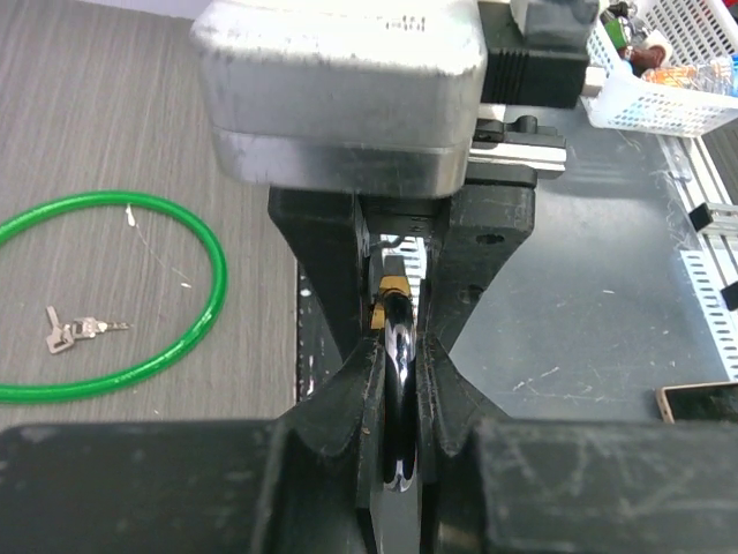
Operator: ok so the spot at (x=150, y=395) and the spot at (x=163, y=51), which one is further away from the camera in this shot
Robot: The spot at (x=163, y=51).
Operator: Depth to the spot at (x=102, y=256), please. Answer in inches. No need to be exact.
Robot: 18 inches.
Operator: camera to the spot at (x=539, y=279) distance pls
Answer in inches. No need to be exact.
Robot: 21 inches.
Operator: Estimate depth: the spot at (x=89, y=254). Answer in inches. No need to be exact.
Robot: 18 inches.
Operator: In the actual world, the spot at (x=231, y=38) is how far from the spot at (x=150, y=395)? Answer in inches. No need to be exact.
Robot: 15 inches.
